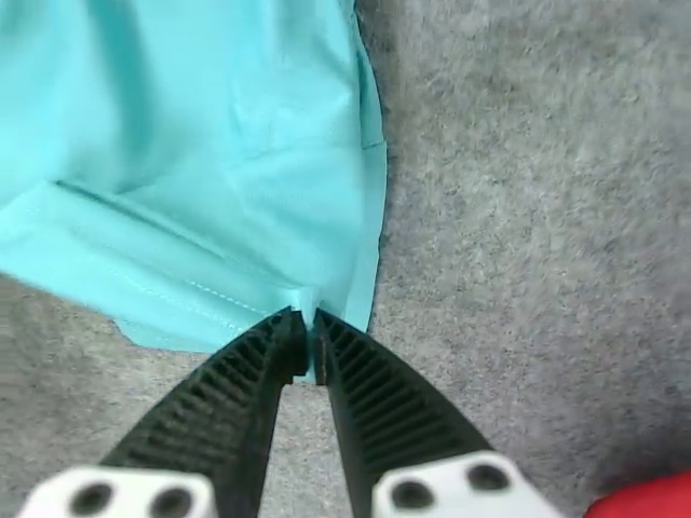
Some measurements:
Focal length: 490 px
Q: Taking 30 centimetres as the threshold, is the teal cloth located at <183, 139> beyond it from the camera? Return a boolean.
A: False
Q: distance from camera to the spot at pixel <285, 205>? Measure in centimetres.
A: 17.9 centimetres
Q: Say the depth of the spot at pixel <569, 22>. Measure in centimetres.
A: 16.2 centimetres
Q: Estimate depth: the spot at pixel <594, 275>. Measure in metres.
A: 0.202 metres
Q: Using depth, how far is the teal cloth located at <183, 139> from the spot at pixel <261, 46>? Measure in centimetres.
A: 4.6 centimetres
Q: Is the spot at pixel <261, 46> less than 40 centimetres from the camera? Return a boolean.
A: True
